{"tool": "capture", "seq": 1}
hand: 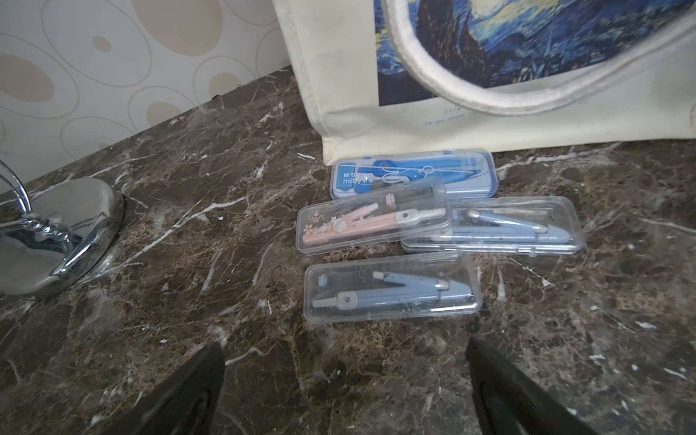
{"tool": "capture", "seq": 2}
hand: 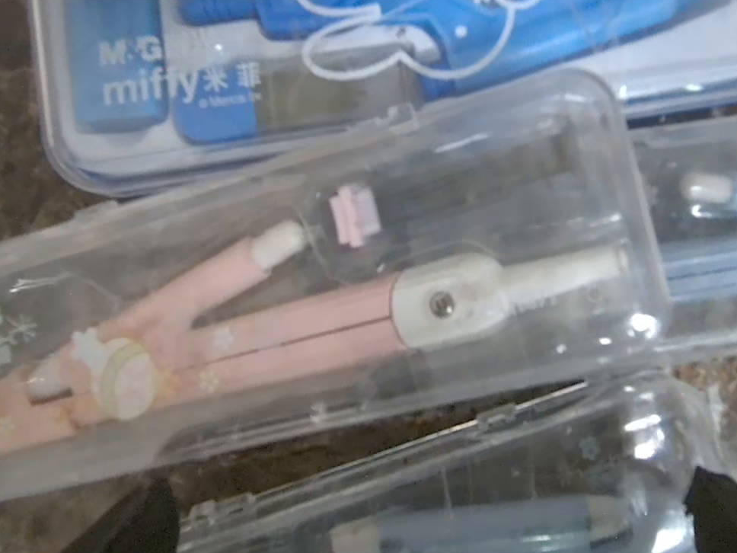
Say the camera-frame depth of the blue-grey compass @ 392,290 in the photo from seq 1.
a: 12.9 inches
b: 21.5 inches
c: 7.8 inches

c

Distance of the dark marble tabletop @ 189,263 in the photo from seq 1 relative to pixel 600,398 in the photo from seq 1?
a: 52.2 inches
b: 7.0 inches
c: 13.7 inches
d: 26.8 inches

c

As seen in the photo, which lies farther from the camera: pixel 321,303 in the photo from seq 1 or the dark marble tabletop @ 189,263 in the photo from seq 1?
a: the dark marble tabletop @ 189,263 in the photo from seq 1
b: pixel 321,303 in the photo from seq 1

a

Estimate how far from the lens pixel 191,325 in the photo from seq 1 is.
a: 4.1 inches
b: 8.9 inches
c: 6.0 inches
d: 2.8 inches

b

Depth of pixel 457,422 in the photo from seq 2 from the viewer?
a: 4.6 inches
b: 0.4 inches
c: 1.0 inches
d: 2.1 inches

a

